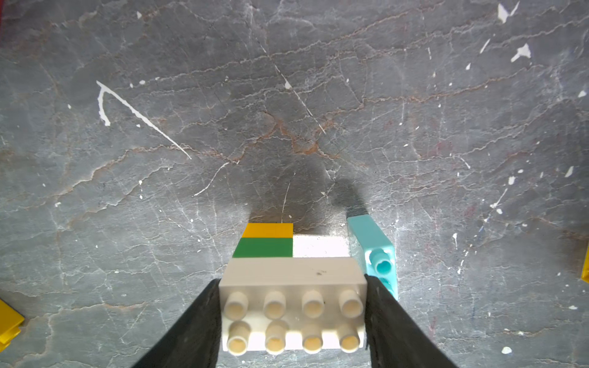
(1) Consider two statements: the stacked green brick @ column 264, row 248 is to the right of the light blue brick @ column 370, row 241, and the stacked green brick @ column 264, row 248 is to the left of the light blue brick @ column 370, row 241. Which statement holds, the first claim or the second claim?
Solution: The second claim.
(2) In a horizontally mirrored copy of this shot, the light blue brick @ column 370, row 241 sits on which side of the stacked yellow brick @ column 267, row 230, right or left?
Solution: Left.
